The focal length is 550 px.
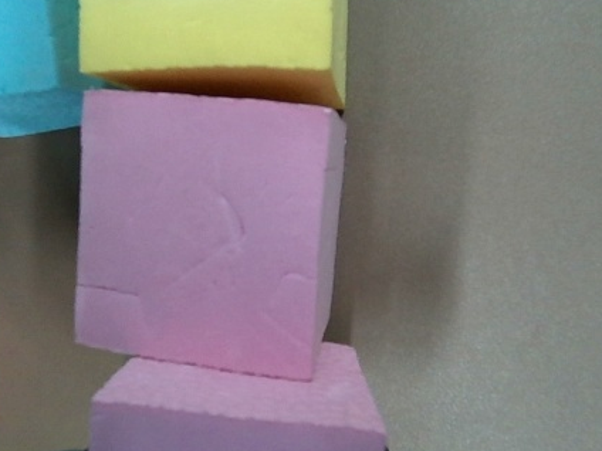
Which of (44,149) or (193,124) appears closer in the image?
(193,124)

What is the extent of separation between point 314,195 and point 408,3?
0.088 metres

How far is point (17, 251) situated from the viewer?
0.646 feet

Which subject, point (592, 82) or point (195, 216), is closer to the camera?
point (195, 216)

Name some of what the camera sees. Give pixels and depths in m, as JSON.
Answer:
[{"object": "pink cube", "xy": [206, 236], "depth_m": 0.123}]

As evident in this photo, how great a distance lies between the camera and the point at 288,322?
122 mm

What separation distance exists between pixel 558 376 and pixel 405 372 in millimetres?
48

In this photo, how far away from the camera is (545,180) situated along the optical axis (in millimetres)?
173

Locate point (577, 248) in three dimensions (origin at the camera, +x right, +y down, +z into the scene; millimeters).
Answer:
(86, 7, 173)

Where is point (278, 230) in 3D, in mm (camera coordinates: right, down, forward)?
(-5, 1, 121)

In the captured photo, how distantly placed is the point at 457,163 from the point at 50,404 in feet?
0.556

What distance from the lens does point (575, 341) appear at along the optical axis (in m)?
0.175

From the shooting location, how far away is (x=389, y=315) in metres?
0.182

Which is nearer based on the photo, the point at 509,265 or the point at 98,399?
the point at 98,399

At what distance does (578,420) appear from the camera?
177mm

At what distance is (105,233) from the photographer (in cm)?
12.5

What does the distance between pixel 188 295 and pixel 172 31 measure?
0.195ft

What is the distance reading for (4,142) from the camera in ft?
0.636
